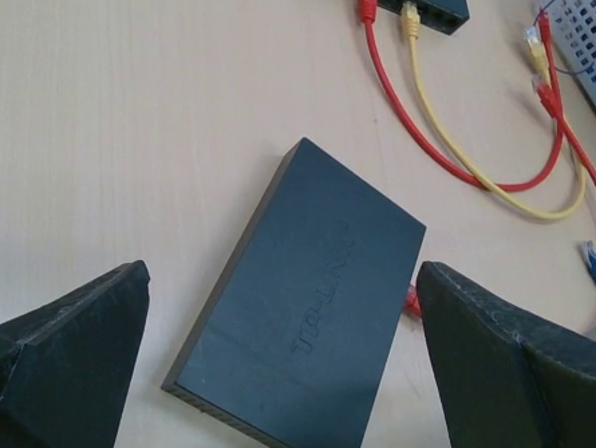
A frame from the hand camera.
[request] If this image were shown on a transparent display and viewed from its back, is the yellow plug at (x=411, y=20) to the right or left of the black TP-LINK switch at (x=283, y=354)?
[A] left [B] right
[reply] A
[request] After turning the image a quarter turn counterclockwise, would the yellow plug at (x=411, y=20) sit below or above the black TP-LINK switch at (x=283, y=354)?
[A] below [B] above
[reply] B
